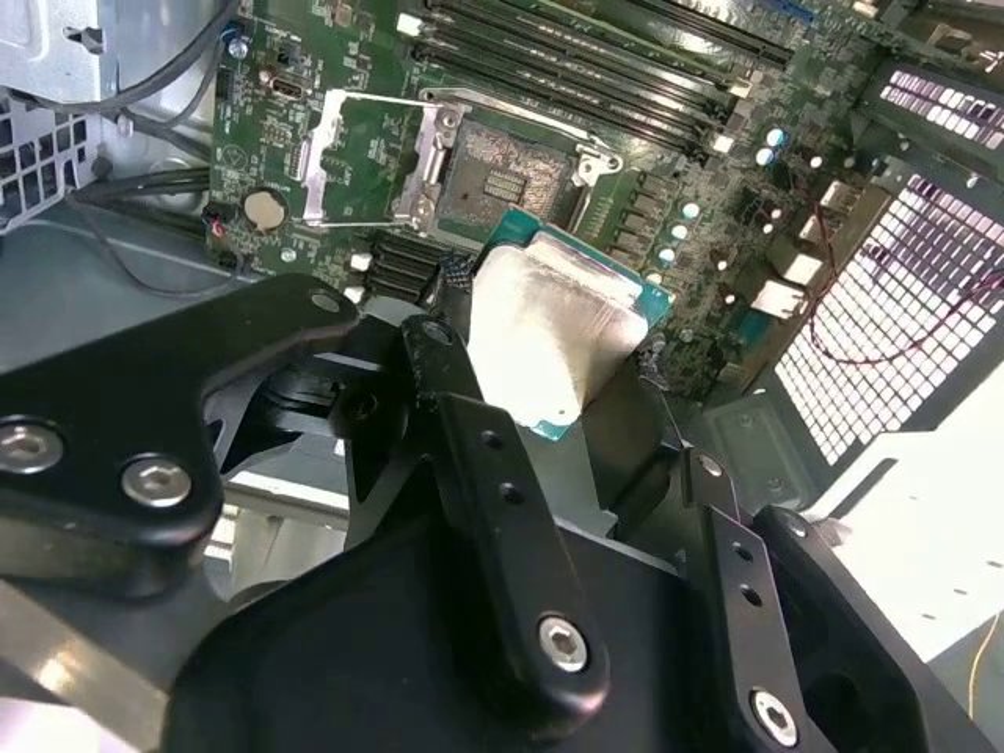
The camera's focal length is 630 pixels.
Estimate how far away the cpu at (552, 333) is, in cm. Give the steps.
True size ≈ 4.0 cm
Edge pixels: (472, 286), (614, 370)
Size in the image = √((614 − 472)² + (370 − 286)²) = 165 px
Depth = focal length × true size / size in the image = 630 × 4.0 / 165 = 15.3 cm
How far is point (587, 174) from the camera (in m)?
0.302
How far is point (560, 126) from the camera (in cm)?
29.4
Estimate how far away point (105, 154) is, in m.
0.324
